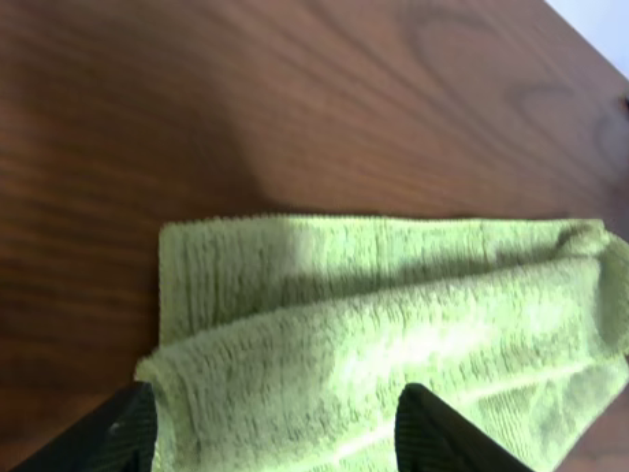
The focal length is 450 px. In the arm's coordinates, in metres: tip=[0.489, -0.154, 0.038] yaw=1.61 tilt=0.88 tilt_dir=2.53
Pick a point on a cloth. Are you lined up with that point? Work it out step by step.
Cloth: at (324, 309)
Spot straight below the gripper: (210, 392)
Offset right in the image ≈ 0.041 m
Offset up in the image ≈ 0.023 m
Image right, in the arm's axes = (cos(yaw), sin(yaw)) = (cos(1.61), sin(1.61)) = (-0.039, 0.999)
Image up, in the arm's axes = (-sin(yaw), cos(yaw)) = (-0.999, -0.039)
Move = offset right × image right + offset up × image up = 0.041 × (-0.039, 0.999) + 0.023 × (-0.999, -0.039) = (-0.025, 0.040) m
Target = tip + move = (0.489, -0.154) + (-0.025, 0.040) = (0.464, -0.114) m
Length of the move = √((-0.025)² + 0.040²) = 0.047 m
Lined up (within 0.02 m)? 0.047 ≥ 0.02, so no
